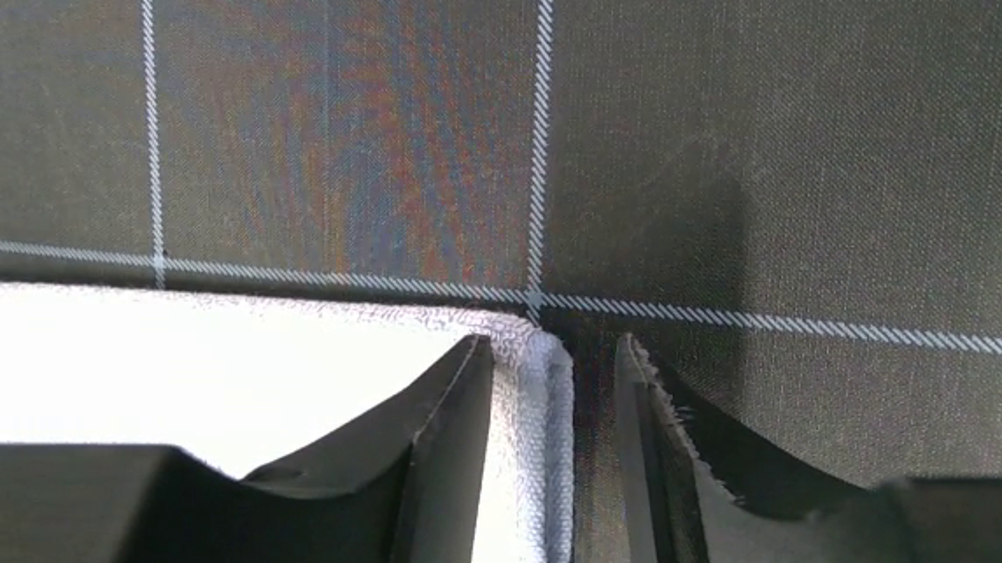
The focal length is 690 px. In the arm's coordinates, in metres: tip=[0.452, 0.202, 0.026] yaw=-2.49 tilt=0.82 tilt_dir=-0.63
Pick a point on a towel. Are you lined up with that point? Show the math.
Towel: pixel (235, 379)
Where the gripper would land if lowered straight down: (550, 357)
Gap right in the picture ~ -0.086 m
Gap up in the picture ~ -0.012 m
Picture right, in the arm's axes = (cos(yaw), sin(yaw)) = (cos(-2.49), sin(-2.49)) = (-0.795, -0.606)
Picture up, in the arm's axes = (-sin(yaw), cos(yaw)) = (0.606, -0.795)
Move = gap right * picture right + gap up * picture up = -0.086 * (-0.795, -0.606) + (-0.012) * (0.606, -0.795) = (0.061, 0.062) m
Target = tip + move = (0.452, 0.202) + (0.061, 0.062) = (0.513, 0.264) m
Length of the move = sqrt(0.061**2 + 0.062**2) = 0.087 m
Lined up (within 0.02 m)? 0.087 >= 0.02, so no
